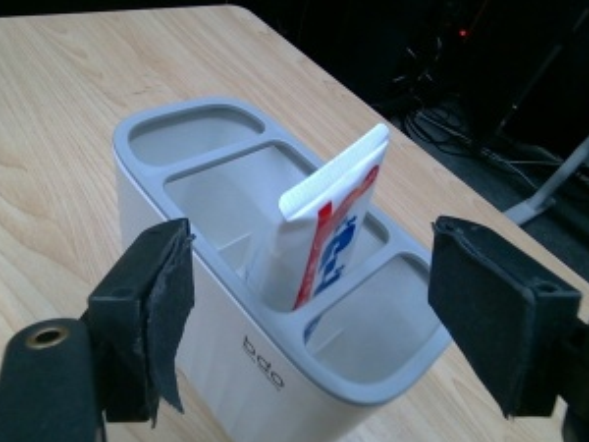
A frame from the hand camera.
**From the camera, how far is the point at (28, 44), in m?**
0.391 meters.

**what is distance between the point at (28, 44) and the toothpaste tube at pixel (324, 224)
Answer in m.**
0.408 meters.

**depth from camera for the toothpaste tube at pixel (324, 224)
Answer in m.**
0.129 meters.

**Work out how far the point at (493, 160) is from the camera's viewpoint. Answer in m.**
1.929 meters.

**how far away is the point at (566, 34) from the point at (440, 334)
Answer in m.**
1.840 meters.

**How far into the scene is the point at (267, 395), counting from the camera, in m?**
0.153 meters.

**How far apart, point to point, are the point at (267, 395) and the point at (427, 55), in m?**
1.882 meters.

